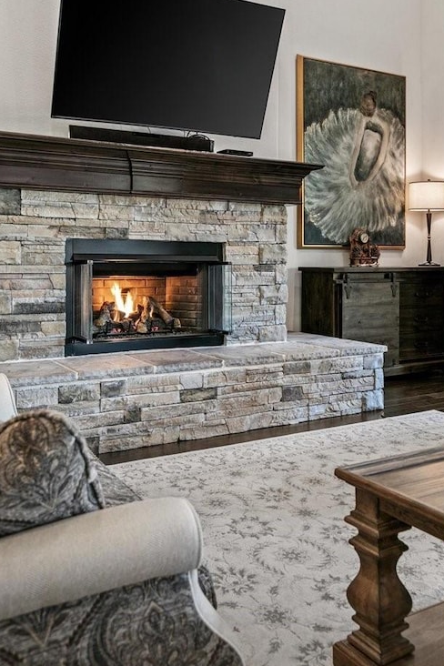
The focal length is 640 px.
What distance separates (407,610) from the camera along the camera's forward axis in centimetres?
157

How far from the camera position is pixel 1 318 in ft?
11.7

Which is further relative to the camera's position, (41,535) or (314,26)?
(314,26)

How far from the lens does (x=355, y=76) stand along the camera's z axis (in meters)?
5.42

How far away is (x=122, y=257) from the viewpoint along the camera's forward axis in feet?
12.9

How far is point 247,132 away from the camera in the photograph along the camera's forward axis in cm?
434

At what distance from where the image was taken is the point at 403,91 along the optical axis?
18.9ft

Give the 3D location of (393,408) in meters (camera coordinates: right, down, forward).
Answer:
(1.12, 0.49, 4.24)

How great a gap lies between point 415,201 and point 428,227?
0.32 meters

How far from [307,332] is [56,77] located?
2704 mm

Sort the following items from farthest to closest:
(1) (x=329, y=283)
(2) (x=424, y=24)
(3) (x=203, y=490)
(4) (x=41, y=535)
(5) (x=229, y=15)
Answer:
(2) (x=424, y=24)
(1) (x=329, y=283)
(5) (x=229, y=15)
(3) (x=203, y=490)
(4) (x=41, y=535)

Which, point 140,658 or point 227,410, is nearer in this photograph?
point 140,658

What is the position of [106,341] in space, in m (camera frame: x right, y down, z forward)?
(-0.71, 0.05, 3.95)

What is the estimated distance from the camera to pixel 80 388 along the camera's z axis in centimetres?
333

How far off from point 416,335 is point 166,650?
4588 mm

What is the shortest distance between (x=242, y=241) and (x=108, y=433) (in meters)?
1.65

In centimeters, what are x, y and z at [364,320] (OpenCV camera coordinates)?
(111, -10, 501)

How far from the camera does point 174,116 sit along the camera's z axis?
3.99m

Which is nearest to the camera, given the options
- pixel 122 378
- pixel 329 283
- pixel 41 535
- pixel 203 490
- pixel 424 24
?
pixel 41 535

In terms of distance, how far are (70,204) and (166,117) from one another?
848mm

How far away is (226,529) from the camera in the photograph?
2.39m

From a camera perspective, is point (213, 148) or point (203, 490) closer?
point (203, 490)

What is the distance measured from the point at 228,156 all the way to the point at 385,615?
3016 mm
